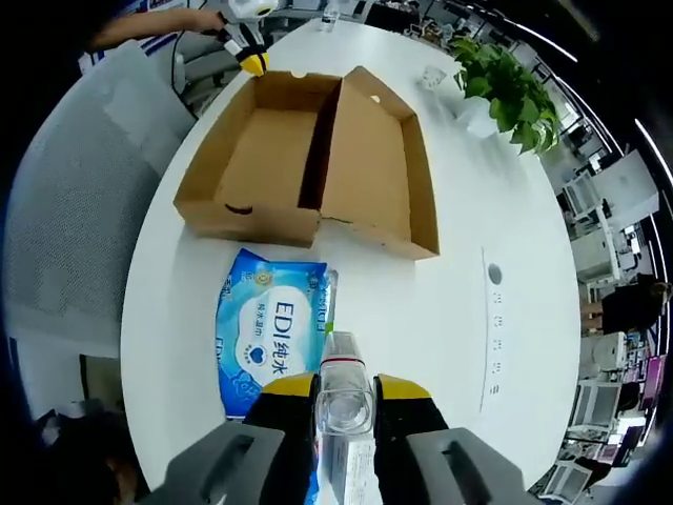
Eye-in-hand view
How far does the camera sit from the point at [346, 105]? About 25.2 centimetres
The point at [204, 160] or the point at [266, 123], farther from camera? The point at [266, 123]
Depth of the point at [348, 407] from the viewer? About 8.9 centimetres
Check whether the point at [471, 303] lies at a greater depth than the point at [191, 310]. Yes
